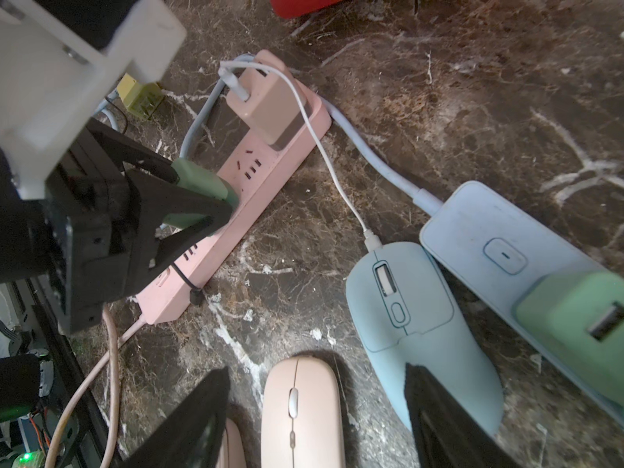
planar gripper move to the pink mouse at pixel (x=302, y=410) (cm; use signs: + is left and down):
1.0, 8.1
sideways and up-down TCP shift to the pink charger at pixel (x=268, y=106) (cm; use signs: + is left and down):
3.2, -8.0
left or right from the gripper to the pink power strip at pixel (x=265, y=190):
left
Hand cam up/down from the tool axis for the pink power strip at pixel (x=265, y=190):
up
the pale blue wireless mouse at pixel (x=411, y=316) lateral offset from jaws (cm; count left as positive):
-4.9
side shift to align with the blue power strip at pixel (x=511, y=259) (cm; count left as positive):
-9.6
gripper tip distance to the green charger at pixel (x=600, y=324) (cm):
9.2
